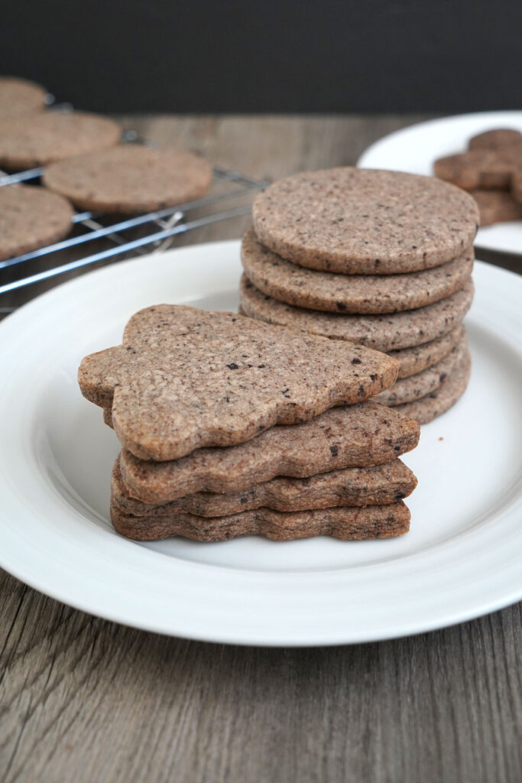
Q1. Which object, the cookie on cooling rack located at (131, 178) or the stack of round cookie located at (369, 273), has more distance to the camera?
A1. cookie on cooling rack

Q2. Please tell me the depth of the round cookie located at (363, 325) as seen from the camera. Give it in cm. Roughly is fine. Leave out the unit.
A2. 35

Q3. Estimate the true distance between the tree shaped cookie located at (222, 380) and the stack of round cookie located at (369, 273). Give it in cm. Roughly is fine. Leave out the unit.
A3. 6

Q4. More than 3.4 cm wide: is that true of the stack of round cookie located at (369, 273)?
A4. Yes.

